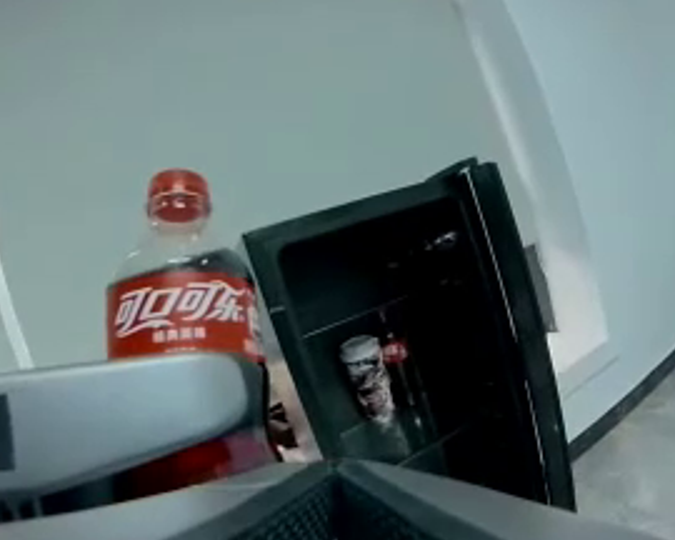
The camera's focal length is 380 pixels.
**Question:** I'm trying to figure out if the spot at pixel (128, 236) or the spot at pixel (618, 323) is closer to the camera. Which?
**Answer:** spot at pixel (128, 236)

**Question:** Tell which is farther away: the spot at pixel (236, 193) or the spot at pixel (358, 513).
**Answer:** spot at pixel (236, 193)

**Question:** Distance of the spot at pixel (76, 396) relative to the spot at pixel (273, 311) (cm)?
**Answer:** 40.5

